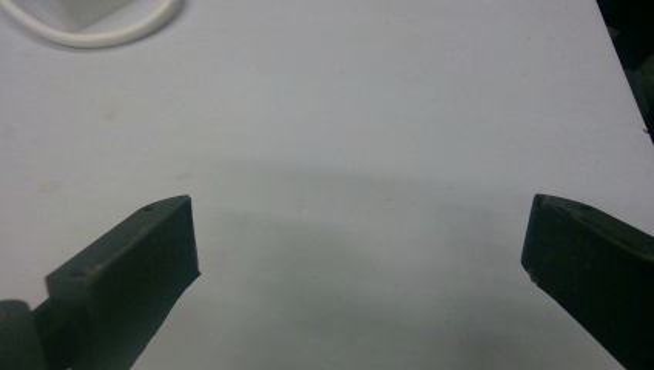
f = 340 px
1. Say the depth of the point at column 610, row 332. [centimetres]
Around 6.8 cm.
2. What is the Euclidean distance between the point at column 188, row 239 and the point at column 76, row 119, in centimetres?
Around 12.9 cm.
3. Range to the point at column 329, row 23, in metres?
Around 0.196 m.
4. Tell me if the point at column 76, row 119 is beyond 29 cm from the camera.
Nope.
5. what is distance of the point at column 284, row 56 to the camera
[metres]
Around 0.183 m.
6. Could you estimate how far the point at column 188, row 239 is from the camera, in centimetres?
Around 8.5 cm.
